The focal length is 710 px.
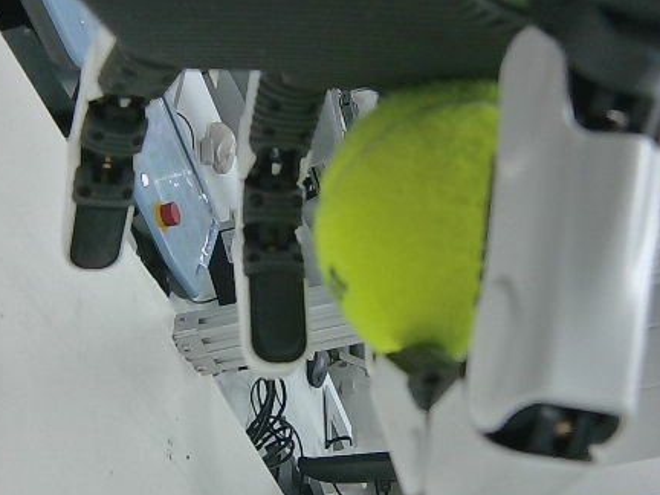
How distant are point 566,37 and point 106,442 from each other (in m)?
0.51

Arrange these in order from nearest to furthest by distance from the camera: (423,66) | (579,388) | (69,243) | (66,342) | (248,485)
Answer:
(579,388), (423,66), (69,243), (66,342), (248,485)

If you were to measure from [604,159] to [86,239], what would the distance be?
14.6cm

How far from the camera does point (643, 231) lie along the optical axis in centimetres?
7.9

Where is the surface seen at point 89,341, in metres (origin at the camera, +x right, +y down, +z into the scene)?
(-0.182, 0.071, 0.530)

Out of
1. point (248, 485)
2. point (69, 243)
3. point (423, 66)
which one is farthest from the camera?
point (248, 485)

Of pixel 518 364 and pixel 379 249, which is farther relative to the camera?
pixel 379 249

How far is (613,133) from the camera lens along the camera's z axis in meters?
0.08

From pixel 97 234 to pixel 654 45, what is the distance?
0.498ft

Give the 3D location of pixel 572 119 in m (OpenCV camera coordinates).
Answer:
(0.026, -0.014, 0.077)

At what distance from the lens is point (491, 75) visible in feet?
0.36

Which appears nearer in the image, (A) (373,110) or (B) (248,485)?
(A) (373,110)

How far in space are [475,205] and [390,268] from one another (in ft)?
0.06

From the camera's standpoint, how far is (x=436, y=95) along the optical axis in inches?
4.48

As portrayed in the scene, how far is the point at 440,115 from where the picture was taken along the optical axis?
0.11 meters

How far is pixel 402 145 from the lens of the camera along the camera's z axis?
11.4 cm

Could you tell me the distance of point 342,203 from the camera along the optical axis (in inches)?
4.76

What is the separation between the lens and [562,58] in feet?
0.25

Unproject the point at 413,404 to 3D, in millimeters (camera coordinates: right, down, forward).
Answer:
(13, 24, 108)

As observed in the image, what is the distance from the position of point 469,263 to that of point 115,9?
0.216 ft

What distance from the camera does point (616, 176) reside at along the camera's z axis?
0.252 feet

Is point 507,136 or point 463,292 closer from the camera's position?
point 507,136

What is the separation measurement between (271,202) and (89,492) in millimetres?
369
